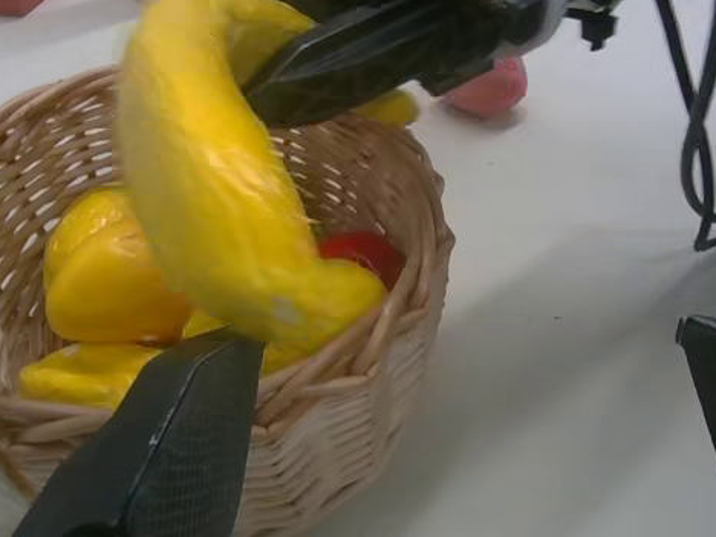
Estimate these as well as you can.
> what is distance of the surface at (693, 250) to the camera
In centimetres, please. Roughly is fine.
~33 centimetres
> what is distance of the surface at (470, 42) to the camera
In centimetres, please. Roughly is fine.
~16 centimetres
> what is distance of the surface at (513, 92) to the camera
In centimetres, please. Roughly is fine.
~41 centimetres
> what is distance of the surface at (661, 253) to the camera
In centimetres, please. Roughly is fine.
~33 centimetres
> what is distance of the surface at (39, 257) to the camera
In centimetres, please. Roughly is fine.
~27 centimetres
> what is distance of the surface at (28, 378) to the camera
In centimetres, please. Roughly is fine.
~24 centimetres
